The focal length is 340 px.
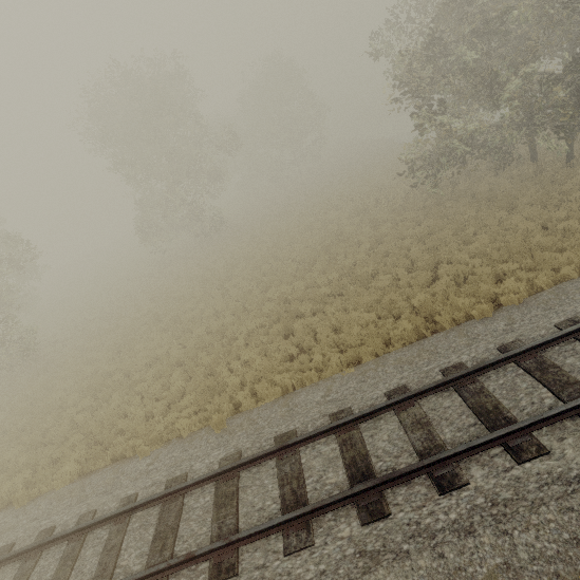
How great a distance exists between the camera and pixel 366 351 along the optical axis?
31.5ft

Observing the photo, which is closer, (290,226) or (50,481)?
(50,481)

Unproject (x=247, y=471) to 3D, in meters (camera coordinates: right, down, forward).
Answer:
(-0.92, 3.98, 7.53)

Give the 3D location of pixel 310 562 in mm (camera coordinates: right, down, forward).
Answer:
(332, 4398, 5555)

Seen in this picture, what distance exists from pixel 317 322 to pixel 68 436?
9.53 meters

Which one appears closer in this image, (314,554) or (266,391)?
(314,554)

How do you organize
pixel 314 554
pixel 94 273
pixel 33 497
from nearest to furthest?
pixel 314 554 → pixel 33 497 → pixel 94 273

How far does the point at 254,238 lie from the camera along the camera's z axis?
1058 inches

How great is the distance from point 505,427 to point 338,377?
417cm

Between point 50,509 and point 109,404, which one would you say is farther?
point 109,404

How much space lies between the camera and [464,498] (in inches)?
214

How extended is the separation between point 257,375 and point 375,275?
669 cm

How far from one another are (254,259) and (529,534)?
62.5 feet

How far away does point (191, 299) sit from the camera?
20.0m

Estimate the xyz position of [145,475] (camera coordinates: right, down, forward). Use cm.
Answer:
(-370, 475, 886)

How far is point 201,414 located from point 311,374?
3637 millimetres

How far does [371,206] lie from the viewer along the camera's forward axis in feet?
70.6

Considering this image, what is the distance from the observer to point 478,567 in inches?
188

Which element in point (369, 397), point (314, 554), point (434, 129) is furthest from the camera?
point (434, 129)

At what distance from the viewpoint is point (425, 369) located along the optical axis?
8075 mm

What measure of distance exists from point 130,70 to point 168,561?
30444mm
